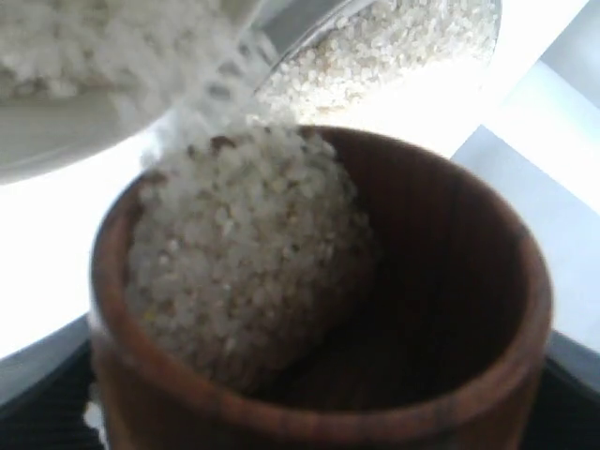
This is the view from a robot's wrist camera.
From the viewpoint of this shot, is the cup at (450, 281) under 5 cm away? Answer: no
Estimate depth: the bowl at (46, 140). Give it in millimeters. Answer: That's 99 mm.
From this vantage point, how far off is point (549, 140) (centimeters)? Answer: I'd say 47.6 cm.
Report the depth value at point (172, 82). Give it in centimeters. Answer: Its depth is about 10.6 cm.
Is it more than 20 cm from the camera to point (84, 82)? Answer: no
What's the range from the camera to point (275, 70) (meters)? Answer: Point (275, 70) sits about 0.152 m away.
